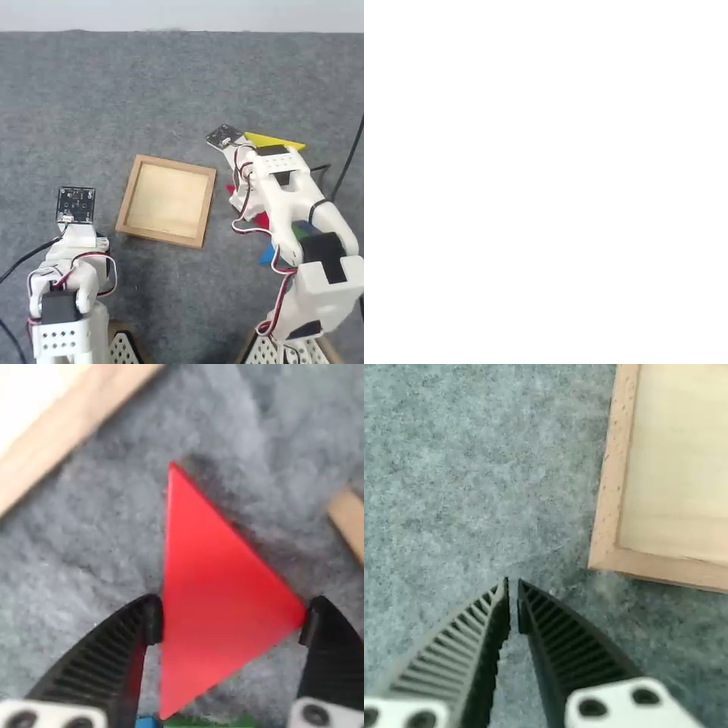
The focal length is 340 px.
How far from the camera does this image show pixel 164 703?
13.3 centimetres

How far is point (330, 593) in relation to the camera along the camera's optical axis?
4.42 inches

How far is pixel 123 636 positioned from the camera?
9.9 centimetres

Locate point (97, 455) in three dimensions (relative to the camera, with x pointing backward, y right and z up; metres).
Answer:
(-0.098, -0.024, 0.026)

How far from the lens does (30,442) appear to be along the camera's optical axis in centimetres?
8.7

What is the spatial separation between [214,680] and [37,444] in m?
0.095

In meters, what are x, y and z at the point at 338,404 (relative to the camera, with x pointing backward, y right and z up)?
(-0.087, 0.040, 0.037)

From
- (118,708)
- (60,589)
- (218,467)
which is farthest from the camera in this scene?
(60,589)

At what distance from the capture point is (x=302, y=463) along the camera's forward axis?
9.4 centimetres

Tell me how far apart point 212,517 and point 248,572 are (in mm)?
22

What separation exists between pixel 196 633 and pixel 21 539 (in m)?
0.064

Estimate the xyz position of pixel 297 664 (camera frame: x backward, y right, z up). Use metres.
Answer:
(-0.128, 0.044, -0.045)

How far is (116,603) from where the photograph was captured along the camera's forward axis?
0.393 ft

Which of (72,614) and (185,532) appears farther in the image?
(72,614)

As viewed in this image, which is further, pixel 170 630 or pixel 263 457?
pixel 170 630

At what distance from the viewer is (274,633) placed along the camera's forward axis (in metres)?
0.114

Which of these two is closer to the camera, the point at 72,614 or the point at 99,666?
the point at 99,666

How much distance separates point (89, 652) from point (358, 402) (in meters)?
0.095

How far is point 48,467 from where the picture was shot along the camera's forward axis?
8.9 cm

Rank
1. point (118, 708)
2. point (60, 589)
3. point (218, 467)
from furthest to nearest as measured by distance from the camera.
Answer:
point (60, 589) → point (218, 467) → point (118, 708)

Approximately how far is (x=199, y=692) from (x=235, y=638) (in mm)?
29

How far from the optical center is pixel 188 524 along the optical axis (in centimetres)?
9.8

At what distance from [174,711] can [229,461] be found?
0.324ft
